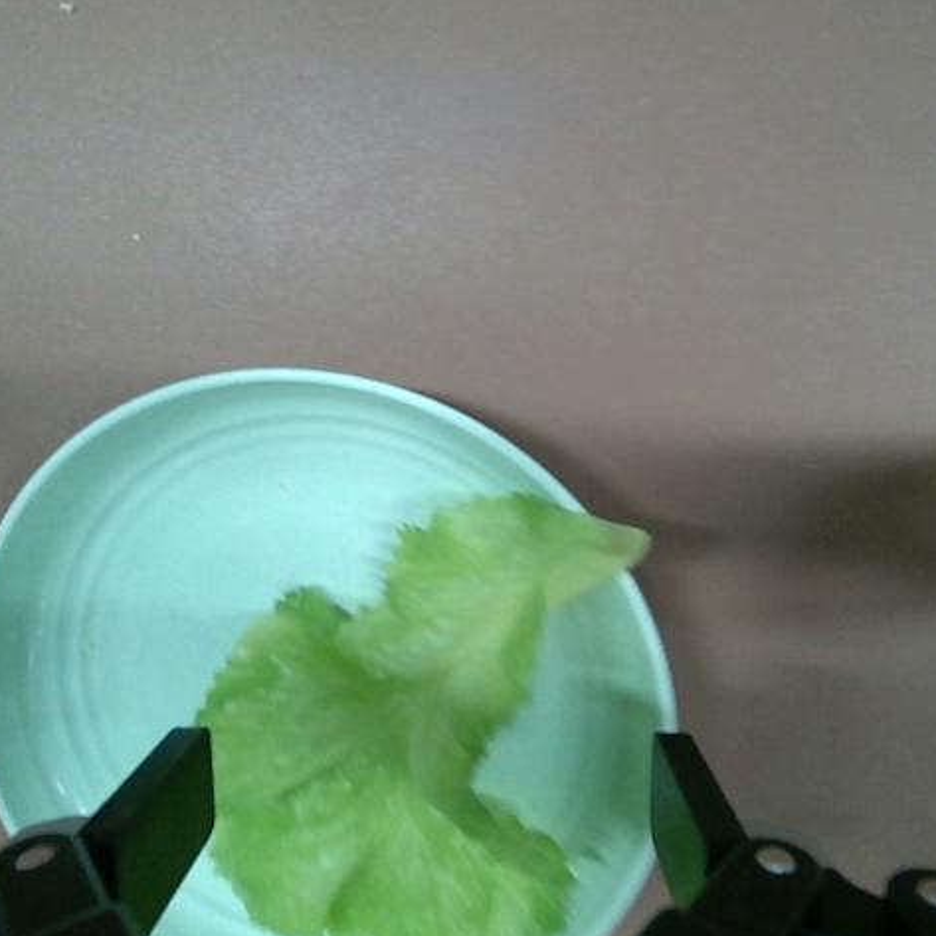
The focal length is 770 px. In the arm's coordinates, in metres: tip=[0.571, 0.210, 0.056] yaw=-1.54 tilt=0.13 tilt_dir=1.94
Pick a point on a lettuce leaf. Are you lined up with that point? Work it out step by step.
Lettuce leaf: pixel (355, 725)
Where the gripper would land: (460, 689)
Error right in the picture ~ -0.031 m
Error up in the picture ~ -0.017 m
Picture right, in the arm's axes = (cos(yaw), sin(yaw)) = (cos(-1.54), sin(-1.54)) = (0.031, -1.000)
Picture up, in the arm's axes = (-sin(yaw), cos(yaw)) = (1.000, 0.031)
Move = error right * picture right + error up * picture up = -0.031 * (0.031, -1.000) + (-0.017) * (1.000, 0.031) = (-0.018, 0.030) m
Goal = tip + move = (0.571, 0.210) + (-0.018, 0.030) = (0.553, 0.240) m
Distance to move = sqrt((-0.018)**2 + 0.030**2) = 0.035 m
Lined up (within 0.02 m)? 0.035 >= 0.02, so no
